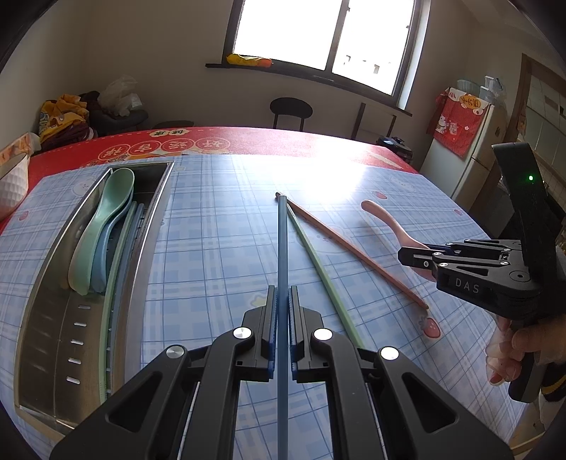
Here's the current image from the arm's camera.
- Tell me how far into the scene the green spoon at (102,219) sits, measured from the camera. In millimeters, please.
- 151 millimeters
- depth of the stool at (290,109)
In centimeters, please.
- 108.3 centimeters
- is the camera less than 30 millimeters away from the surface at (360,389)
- No
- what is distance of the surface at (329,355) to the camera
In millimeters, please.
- 70 millimeters
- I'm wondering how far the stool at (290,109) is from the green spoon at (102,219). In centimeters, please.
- 118.2 centimeters
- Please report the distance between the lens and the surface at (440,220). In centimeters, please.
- 33.8 centimeters
